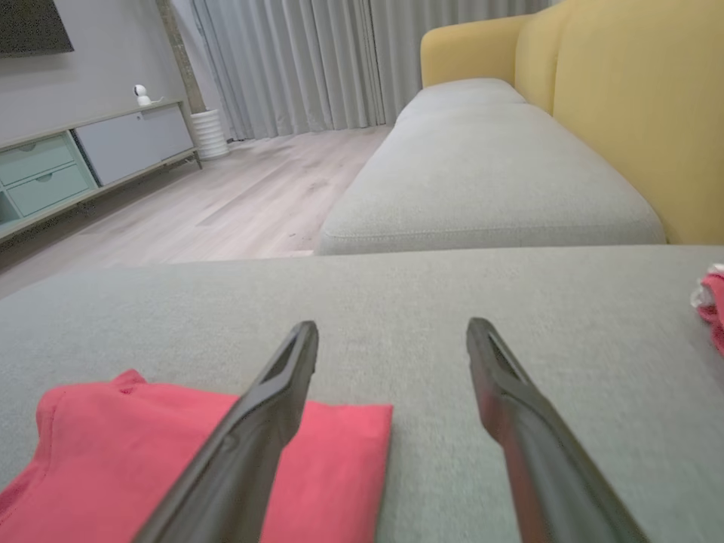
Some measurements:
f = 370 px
**Tell me the distance between the camera and the point at <431, 516>.**
approx. 171 millimeters

**Is the point at <394, 391> farther from the camera than the point at <232, 420>, or is it the other way around?**
the point at <394, 391>

**The point at <390, 228> — depth?**
approx. 596 millimeters

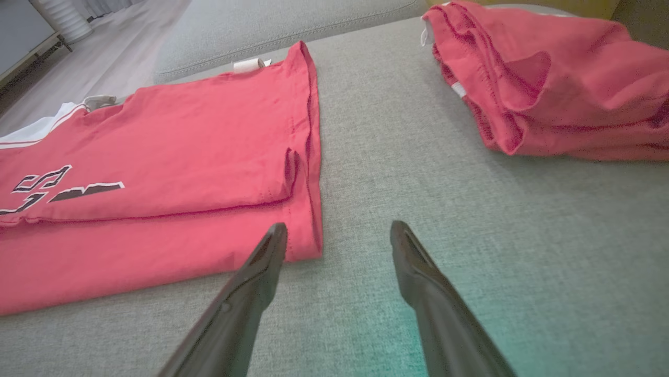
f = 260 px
**Tell me the distance between the camera and the point at <416, 243>.**
approx. 93 millimeters

**Is the point at <117, 40> farther from the camera than the point at <246, 240>, or is it the other way around?**
the point at <117, 40>

**The point at <309, 181> — depth?**
approx. 160 millimeters

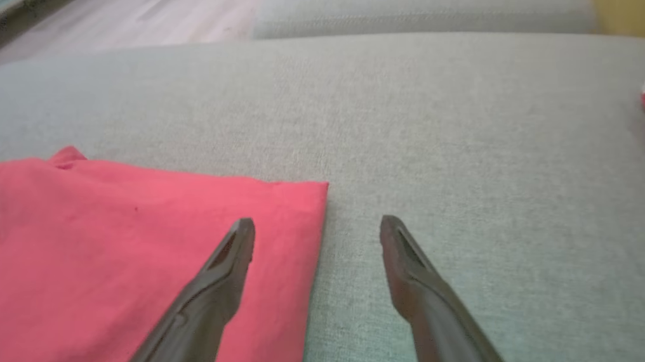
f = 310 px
**Tell me the distance between the camera and the point at <86, 158>.**
approx. 249 millimeters

**Is the point at <287, 120> farther from the camera than the point at <89, 40>, or is it the other way around?**
the point at <89, 40>

**The point at <82, 18> — depth?**
approx. 1739 millimeters

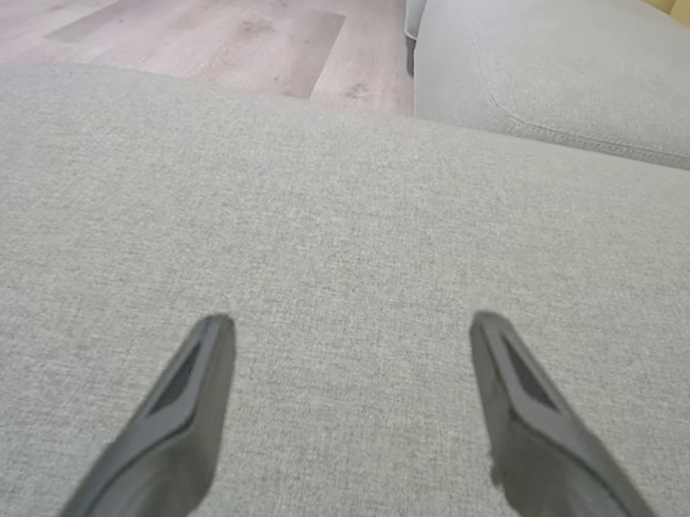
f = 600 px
**Tell me the distance between the camera and the point at <189, 38>.**
approx. 1795 millimeters

**Is the point at <205, 157> farther from the camera than the point at <387, 322>, or is it the other way around?**
the point at <205, 157>

**The point at <483, 179> — depth?**
approx. 368 millimeters

